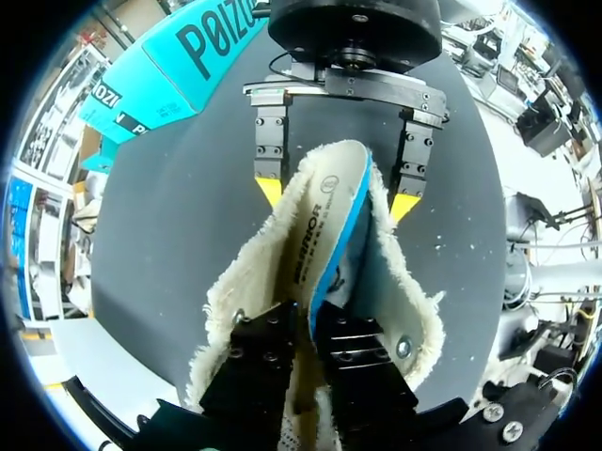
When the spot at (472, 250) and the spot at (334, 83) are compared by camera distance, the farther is the spot at (472, 250).
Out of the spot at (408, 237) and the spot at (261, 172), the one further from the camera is the spot at (408, 237).
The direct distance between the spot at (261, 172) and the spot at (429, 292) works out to 17 centimetres.
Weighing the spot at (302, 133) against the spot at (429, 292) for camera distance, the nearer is the spot at (429, 292).
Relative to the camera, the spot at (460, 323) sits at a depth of 13 centimetres.
